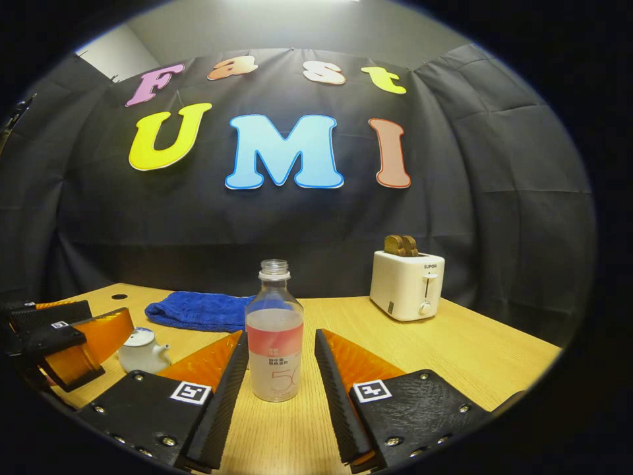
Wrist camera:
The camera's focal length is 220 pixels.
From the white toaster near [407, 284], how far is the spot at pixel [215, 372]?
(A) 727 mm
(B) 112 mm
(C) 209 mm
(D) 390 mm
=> (D)
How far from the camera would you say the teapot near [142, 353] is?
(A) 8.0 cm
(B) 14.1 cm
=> (B)
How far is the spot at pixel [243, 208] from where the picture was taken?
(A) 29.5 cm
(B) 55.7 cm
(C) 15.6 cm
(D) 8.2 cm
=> (B)
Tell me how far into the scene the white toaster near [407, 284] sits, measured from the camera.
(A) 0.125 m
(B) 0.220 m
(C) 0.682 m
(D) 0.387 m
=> (D)
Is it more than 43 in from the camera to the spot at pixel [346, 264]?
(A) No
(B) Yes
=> (A)
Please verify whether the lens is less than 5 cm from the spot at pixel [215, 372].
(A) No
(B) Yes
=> (A)
